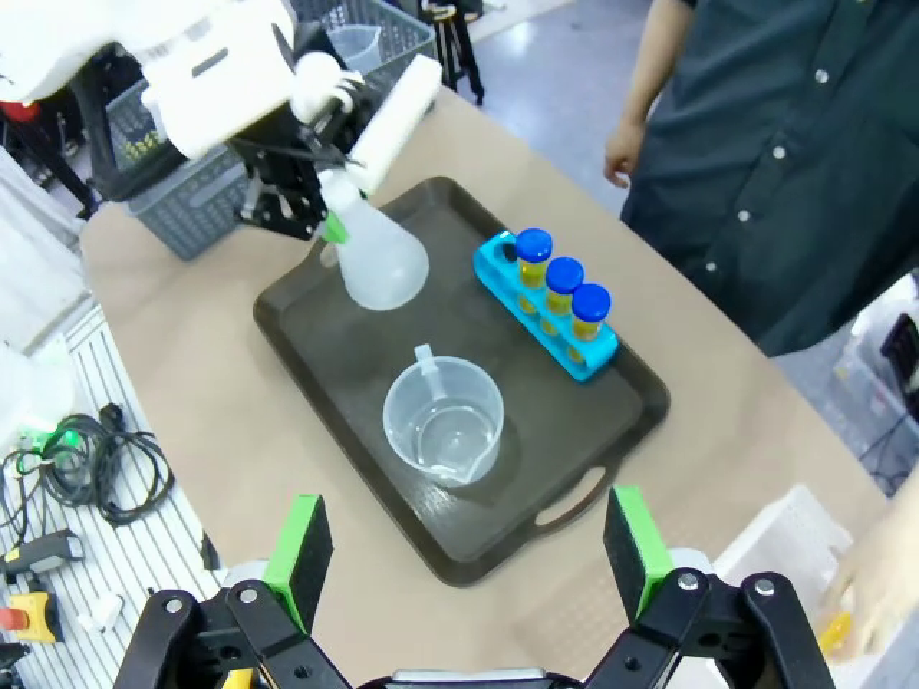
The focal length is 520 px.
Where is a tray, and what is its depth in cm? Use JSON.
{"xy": [569, 427], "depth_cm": 50.8}
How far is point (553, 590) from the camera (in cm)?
45.4
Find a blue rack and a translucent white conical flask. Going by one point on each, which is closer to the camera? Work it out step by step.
Blue rack: at (496, 272), depth ~ 54.2 cm
Translucent white conical flask: at (384, 264), depth ~ 44.3 cm
Comparison: 44.3 < 54.2
Answer: translucent white conical flask
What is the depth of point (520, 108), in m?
1.950
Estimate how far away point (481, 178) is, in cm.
64.3
